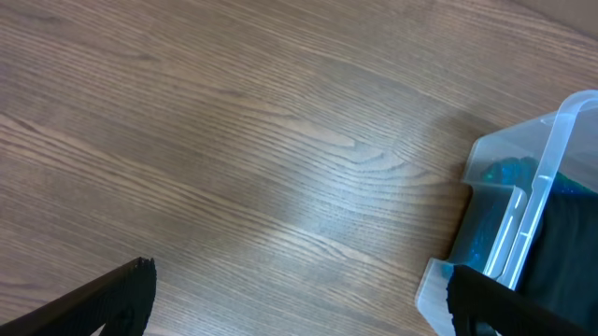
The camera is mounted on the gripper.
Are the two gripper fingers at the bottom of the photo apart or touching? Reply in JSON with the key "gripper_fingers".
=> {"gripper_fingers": "apart"}
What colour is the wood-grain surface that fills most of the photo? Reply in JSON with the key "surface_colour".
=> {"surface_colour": "brown"}
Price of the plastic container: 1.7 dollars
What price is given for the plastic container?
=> 1.7 dollars
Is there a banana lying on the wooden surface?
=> No, there isn't.
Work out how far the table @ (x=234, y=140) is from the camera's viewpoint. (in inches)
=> 14.1 inches
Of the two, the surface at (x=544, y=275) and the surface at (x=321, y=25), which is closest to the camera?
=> the surface at (x=544, y=275)
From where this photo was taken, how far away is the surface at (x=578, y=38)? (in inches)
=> 16.0 inches
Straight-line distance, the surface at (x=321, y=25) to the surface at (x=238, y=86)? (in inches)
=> 5.0 inches
